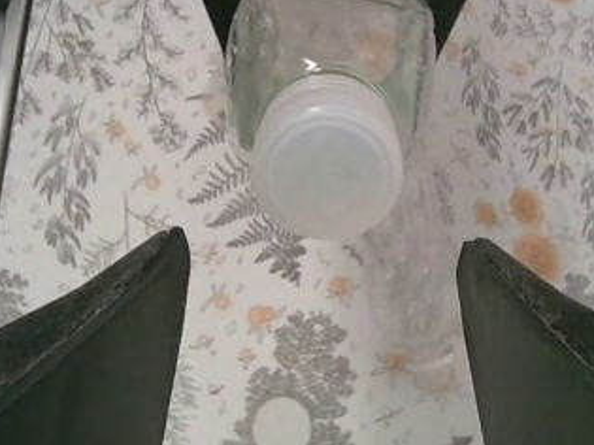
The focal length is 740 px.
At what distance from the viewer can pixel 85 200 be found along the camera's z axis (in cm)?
46.9

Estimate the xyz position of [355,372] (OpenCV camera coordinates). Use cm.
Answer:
(3.9, 9.7, 49.3)

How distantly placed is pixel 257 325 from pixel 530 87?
306 mm

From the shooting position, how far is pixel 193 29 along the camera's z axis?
52.1 cm

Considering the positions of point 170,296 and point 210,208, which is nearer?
point 170,296

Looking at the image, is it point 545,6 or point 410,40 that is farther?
point 545,6

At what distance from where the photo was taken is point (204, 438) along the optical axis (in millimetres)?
455

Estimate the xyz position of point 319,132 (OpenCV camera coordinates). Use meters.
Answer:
(0.005, -0.019, 0.151)

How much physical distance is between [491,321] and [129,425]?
5.8cm

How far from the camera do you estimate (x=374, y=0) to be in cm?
19.1

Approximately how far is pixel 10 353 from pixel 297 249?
41.5 centimetres

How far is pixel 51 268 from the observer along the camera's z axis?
1.484ft

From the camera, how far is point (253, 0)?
19.2 centimetres

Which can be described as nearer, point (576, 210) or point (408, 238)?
point (408, 238)

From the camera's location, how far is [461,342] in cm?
52.2

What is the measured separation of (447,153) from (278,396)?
22.1 cm

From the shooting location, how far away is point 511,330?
0.11 m
